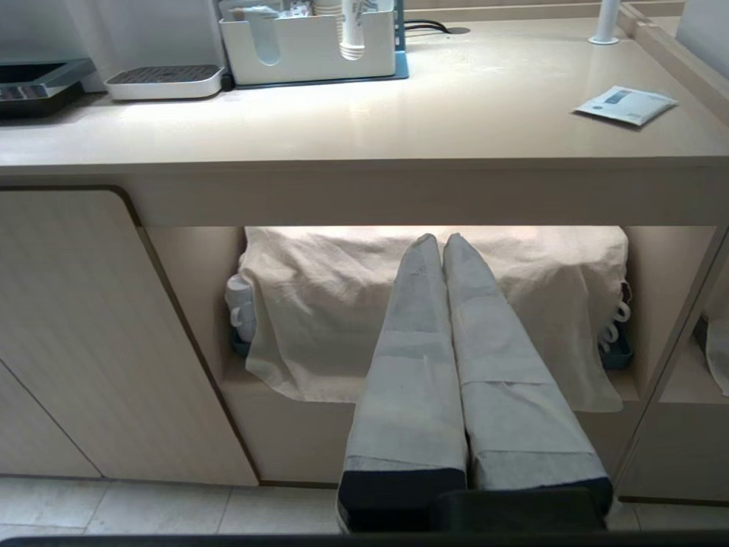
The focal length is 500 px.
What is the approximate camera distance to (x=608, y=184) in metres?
0.590

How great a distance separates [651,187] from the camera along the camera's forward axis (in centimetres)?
58.3

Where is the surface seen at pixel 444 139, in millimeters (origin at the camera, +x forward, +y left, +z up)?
(640, -105, 176)

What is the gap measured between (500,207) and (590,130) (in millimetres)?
156

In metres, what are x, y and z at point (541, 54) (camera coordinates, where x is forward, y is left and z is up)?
(0.885, -0.325, 0.404)

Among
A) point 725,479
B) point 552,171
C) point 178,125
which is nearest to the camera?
point 552,171

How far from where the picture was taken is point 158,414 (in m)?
1.047

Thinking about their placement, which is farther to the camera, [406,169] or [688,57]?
[688,57]

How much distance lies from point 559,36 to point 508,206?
54.9cm

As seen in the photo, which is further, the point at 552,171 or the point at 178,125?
the point at 178,125

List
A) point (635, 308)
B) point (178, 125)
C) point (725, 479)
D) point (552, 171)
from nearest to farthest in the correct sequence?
1. point (552, 171)
2. point (178, 125)
3. point (635, 308)
4. point (725, 479)

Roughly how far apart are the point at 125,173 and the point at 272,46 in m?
0.325

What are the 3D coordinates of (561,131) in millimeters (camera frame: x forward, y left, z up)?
(631, -259, 188)

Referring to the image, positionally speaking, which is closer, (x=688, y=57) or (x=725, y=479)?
(x=688, y=57)

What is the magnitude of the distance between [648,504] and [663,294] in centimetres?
62.8

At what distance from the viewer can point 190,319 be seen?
2.857 ft

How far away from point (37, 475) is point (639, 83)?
1.625 metres

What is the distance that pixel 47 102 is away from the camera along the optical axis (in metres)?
0.830

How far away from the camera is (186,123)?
0.756 meters

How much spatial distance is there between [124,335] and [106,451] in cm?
46.3

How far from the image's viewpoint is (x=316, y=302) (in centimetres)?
94.9

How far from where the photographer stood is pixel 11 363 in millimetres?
998

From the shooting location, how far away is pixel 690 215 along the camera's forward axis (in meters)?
0.606
